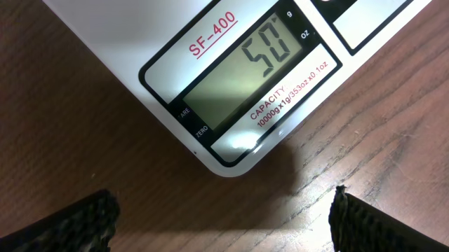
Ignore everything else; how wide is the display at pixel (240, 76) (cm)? Roughly 2.0 centimetres.
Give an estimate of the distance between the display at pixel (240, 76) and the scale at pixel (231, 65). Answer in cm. My estimate is 0.6 centimetres.
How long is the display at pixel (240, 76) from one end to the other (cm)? It's 5.2 centimetres long.
